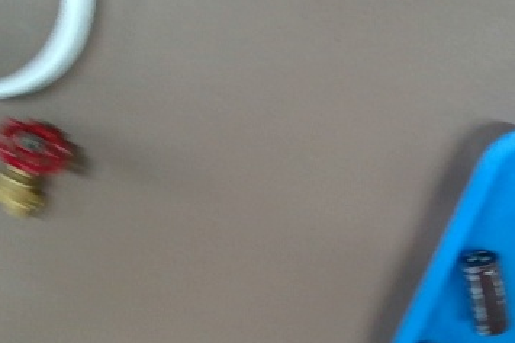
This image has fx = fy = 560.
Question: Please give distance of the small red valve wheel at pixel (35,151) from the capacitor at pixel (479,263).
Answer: 338 mm.

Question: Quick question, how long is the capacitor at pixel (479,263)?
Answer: 67 mm.

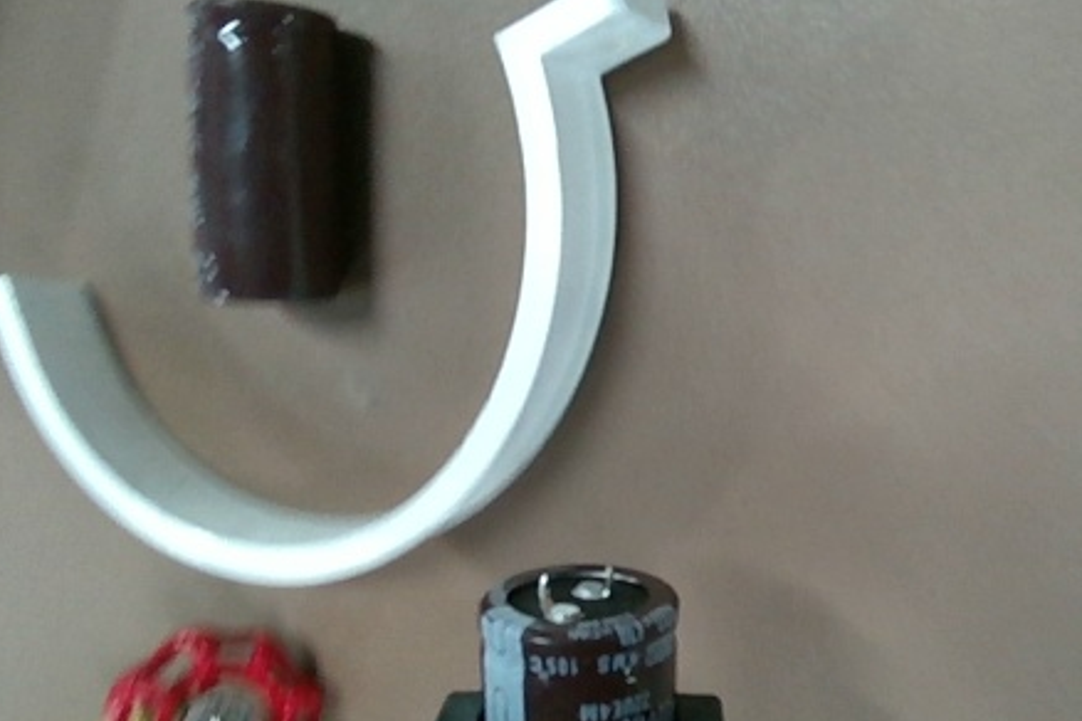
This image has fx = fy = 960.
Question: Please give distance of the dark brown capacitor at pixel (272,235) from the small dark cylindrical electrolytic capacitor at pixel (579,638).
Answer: 118 mm.

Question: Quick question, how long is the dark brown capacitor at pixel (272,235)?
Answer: 60 mm.

